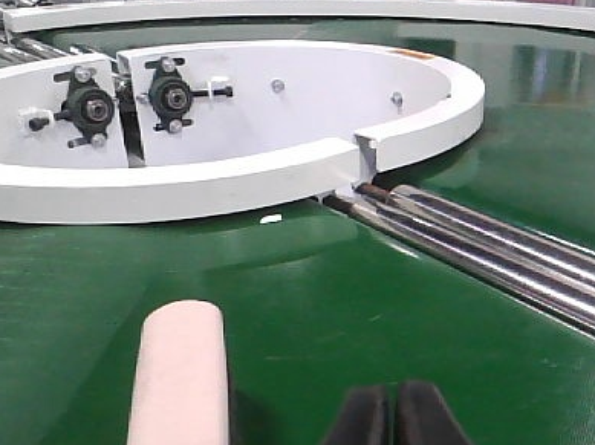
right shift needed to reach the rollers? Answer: Yes
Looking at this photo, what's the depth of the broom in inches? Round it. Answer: 11
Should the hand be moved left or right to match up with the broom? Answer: left
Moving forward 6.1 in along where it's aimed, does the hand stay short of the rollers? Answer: Yes
